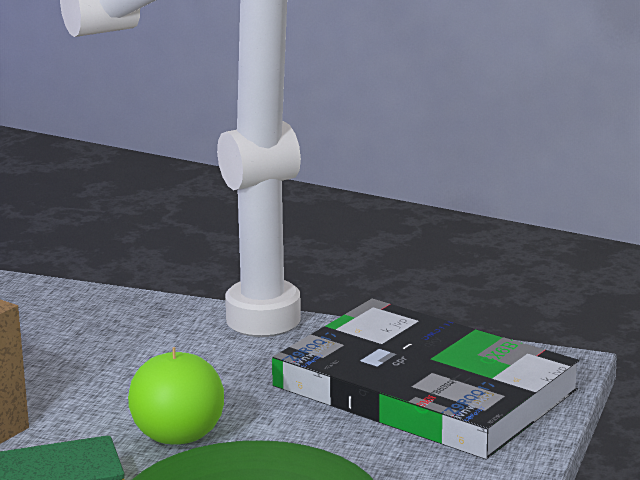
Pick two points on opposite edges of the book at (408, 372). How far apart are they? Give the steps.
Real span ≈ 24.1 cm
Opposite edges: (300, 340), (545, 413)
Span in the image = √((545 - 300)² + (413 - 340)²) = 256 px
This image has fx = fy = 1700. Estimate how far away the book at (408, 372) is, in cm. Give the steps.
Depth = focal length × real span / span in the image = 1700 × 24.1 / 256 = 160.0 cm
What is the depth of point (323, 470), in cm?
140.0
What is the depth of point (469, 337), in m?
1.60
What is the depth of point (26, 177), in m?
4.58
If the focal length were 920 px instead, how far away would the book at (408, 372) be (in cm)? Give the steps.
Depth = focal length × real span / span in the image = 920 × 24.1 / 256 = 86.6 cm
